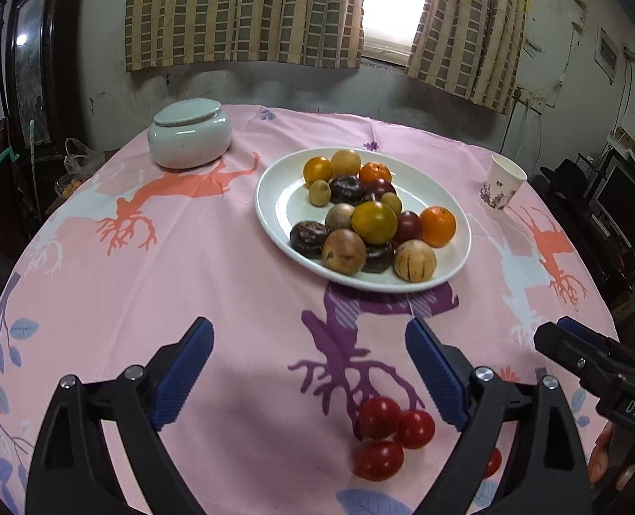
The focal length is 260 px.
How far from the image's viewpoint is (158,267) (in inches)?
8.78

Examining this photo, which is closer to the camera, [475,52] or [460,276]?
[460,276]

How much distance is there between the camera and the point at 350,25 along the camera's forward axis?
2.014 feet

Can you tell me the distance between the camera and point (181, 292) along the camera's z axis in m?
0.211

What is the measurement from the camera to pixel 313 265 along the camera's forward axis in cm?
21.1

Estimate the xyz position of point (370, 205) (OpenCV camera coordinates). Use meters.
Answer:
(0.048, -0.046, 0.228)

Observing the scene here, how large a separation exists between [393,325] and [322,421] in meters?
0.102

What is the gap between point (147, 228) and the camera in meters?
0.253

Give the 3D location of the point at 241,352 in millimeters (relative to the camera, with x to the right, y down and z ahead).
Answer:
(-58, 74, 187)

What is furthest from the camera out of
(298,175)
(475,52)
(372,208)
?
(475,52)

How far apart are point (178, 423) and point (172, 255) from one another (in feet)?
0.529

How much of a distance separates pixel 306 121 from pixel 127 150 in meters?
0.360

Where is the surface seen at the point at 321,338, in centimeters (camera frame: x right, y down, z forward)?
(0.4, 6.5, 20.4)

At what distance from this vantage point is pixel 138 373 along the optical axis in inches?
2.62

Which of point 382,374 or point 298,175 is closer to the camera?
point 382,374

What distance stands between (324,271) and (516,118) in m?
1.266

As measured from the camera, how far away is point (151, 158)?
0.351 metres

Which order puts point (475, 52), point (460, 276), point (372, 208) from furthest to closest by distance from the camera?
point (475, 52)
point (460, 276)
point (372, 208)

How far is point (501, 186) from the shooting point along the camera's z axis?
330mm

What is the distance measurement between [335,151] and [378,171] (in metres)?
0.083

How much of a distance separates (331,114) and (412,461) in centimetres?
61.6

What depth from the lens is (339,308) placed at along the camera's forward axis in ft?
0.735

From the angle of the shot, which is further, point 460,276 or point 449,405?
point 460,276
